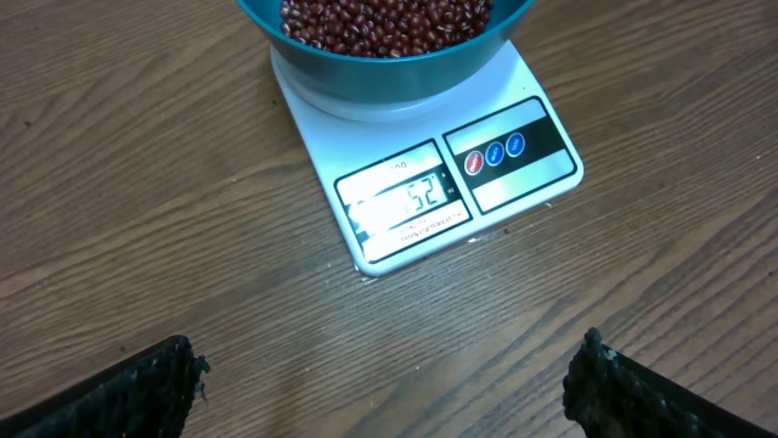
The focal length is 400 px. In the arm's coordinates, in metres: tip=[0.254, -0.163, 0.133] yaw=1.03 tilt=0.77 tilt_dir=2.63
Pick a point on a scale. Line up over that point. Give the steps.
Scale: at (435, 164)
Spot straight below the gripper: (395, 354)
Gap right in the picture ≈ 0.025 m
Gap up in the picture ≈ 0.110 m
Picture right, in the arm's axes = (cos(yaw), sin(yaw)) = (cos(1.03), sin(1.03)) = (0.515, 0.857)
Picture up, in the arm's axes = (-sin(yaw), cos(yaw)) = (-0.857, 0.515)
Move = gap right · picture right + gap up · picture up = 0.025 · (0.515, 0.857) + 0.110 · (-0.857, 0.515) = (-0.081, 0.078) m
New position = tip + move = (0.254, -0.163) + (-0.081, 0.078) = (0.173, -0.085) m
Length of the move = √((-0.081)² + 0.078²) = 0.112 m
Already lined up (within 0.02 m)? 0.112 ≥ 0.02, so no
